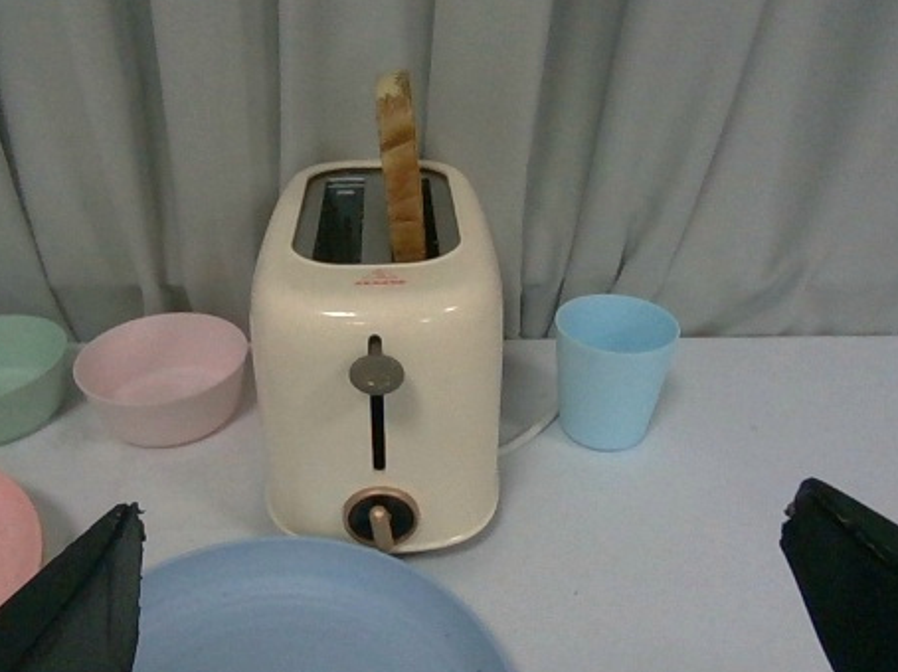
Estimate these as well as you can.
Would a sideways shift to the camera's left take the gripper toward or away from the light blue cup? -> away from
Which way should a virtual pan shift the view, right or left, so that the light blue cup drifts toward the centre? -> right
